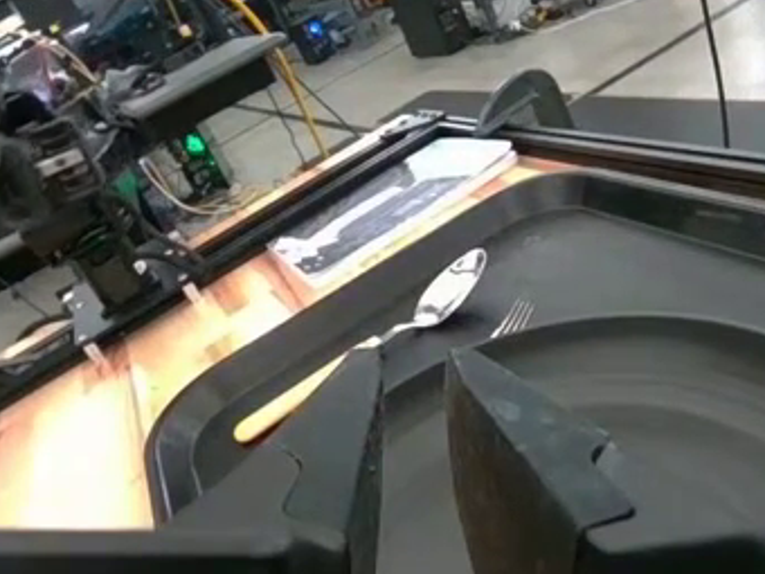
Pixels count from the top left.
- the plate @ (718, 449) vertical displacement from TCP boresight, wrist camera: 127 millimetres down
- required lateral move for the plate @ (718, 449): Right
- gripper advance to level with the plate @ (718, 449): 157 millimetres
